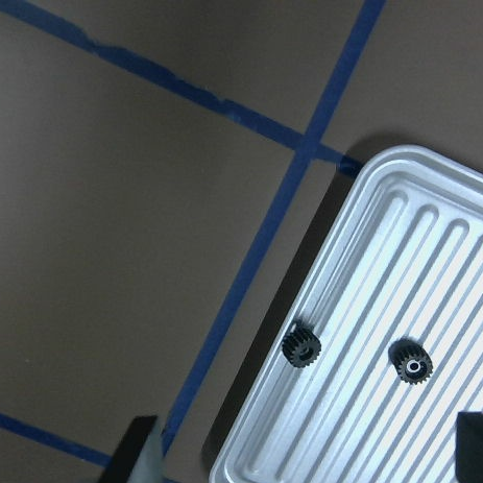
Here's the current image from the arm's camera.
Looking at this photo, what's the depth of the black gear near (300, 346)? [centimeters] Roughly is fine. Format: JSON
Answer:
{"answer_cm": 28}
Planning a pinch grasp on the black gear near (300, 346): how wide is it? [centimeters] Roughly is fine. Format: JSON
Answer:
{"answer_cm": 2}
